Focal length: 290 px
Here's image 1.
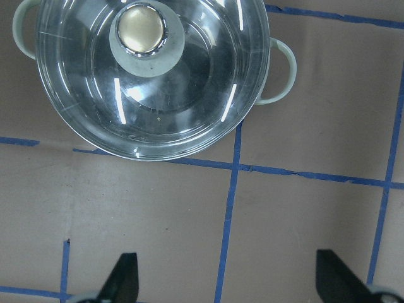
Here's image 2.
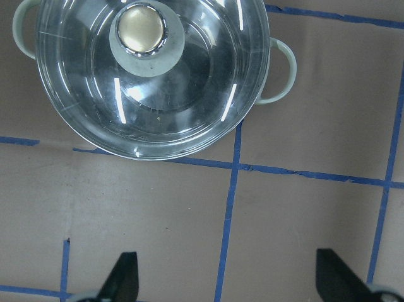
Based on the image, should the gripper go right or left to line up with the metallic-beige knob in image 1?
left
